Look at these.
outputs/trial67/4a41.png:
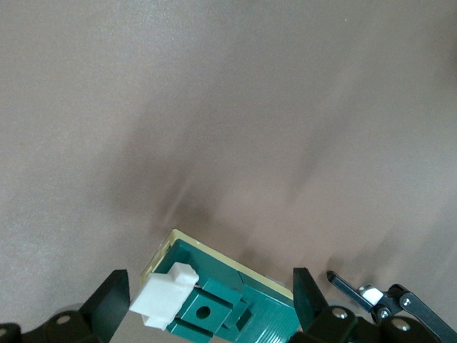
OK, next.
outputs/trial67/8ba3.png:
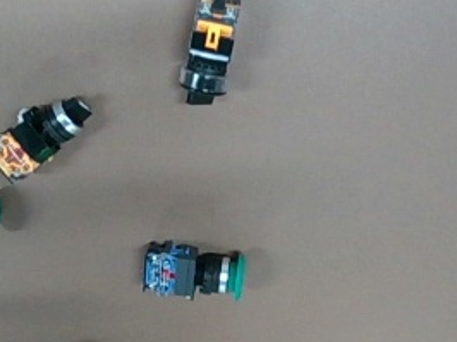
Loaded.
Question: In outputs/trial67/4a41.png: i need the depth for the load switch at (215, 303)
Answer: Around 0.162 meters.

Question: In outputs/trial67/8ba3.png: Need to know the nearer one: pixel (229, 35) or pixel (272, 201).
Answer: That's pixel (229, 35).

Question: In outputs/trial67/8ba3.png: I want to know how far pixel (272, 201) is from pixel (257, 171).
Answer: Estimated: 0.028 meters.

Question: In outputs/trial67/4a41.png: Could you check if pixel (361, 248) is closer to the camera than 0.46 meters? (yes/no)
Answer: Yes

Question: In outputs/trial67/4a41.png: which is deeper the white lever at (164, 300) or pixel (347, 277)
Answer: Probably pixel (347, 277).

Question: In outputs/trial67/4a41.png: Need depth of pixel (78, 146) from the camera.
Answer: It's 0.166 meters away.

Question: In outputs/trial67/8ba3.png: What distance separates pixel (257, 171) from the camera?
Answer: 0.520 meters.

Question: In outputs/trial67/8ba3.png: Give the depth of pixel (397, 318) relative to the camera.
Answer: Approximately 0.557 meters.

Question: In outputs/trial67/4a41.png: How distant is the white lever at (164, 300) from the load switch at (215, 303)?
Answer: 0.030 meters

